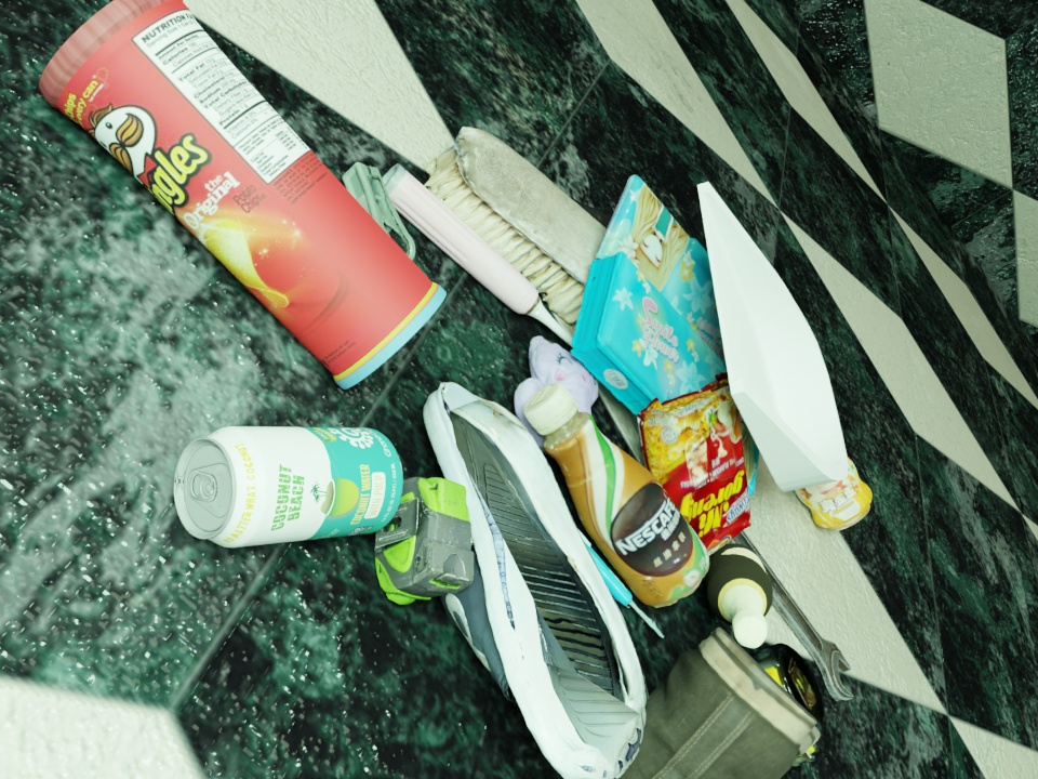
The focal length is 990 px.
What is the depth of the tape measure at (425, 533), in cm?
51.7
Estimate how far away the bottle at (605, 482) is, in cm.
66.4
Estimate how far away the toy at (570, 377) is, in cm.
70.8
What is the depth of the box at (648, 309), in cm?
80.9
